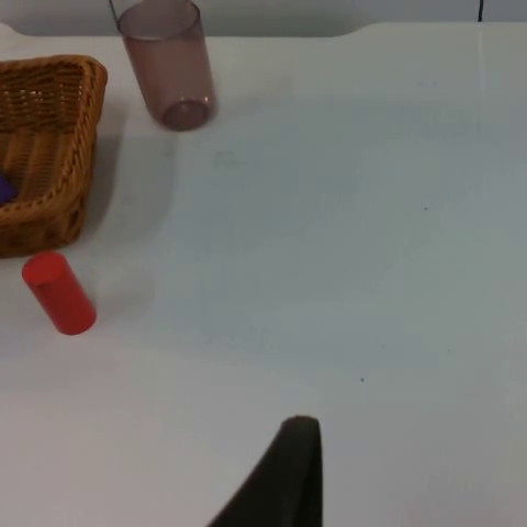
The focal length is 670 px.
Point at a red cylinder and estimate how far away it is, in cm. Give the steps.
Position in the image: (60, 292)
Opposite edges: (35, 255), (85, 331)
Size in pixels = √((85 − 35)² + (331 − 255)²) = 91 px
Real size ≈ 6.2 cm
Depth = focal length × real size ÷ size in pixels = 670 × 6.2 ÷ 91 = 45.6 cm
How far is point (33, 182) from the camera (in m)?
0.56
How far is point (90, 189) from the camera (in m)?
0.56
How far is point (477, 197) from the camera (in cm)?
54.5
